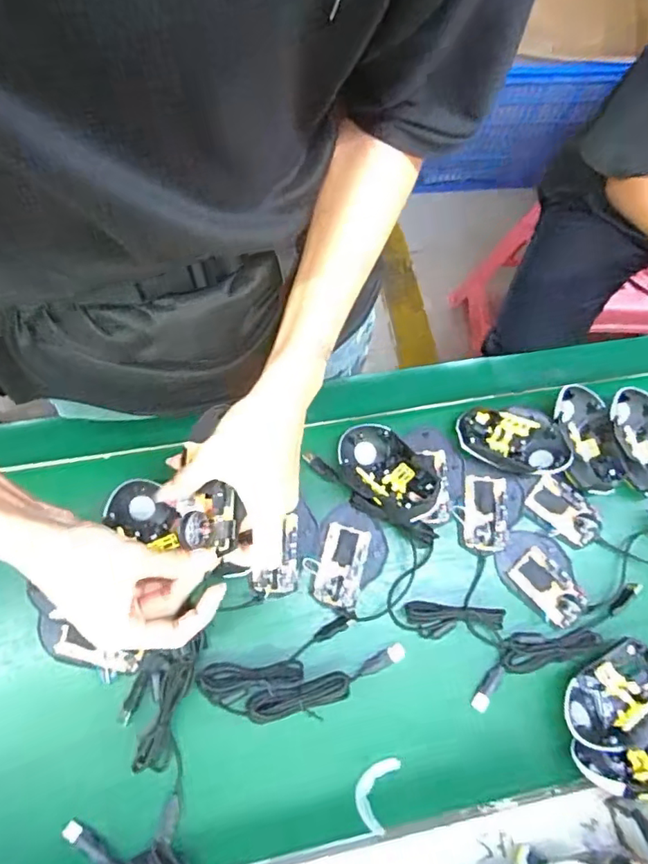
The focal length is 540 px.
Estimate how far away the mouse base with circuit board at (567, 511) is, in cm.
60.3
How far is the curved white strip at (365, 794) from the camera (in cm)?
50.9
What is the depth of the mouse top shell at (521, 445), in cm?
61.3
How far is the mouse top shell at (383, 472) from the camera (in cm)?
58.3
